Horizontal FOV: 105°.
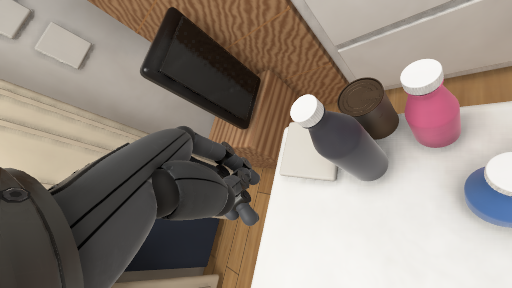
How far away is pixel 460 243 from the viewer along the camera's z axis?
25.2 cm

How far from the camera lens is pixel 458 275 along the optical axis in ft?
0.802

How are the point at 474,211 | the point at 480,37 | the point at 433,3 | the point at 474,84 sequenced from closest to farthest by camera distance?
the point at 474,211 < the point at 433,3 < the point at 480,37 < the point at 474,84

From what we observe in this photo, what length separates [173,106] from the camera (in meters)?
1.487

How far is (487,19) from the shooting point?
0.642 metres

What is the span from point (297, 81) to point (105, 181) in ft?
3.990

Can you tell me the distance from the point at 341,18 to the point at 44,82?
1452mm

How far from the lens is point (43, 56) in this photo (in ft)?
3.385

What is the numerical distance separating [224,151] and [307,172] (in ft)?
1.031

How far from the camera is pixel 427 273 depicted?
0.263 metres

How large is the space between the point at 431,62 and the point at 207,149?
237 millimetres

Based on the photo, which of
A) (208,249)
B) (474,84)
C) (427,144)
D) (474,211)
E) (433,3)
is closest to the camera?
(474,211)

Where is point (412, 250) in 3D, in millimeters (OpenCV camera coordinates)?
(220, 150, 281)

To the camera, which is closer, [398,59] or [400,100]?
[398,59]

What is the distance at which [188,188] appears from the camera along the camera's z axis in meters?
0.078

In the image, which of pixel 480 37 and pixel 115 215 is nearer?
pixel 115 215

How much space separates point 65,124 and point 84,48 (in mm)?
536

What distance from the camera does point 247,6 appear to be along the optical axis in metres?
0.790

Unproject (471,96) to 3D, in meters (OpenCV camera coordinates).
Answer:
(0.916, -0.202, 0.848)

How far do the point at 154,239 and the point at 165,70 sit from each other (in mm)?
1047

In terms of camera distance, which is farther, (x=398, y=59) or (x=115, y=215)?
(x=398, y=59)

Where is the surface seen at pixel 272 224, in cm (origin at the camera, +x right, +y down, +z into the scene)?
(3.8, 18.4, 45.7)

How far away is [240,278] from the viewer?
4.407ft
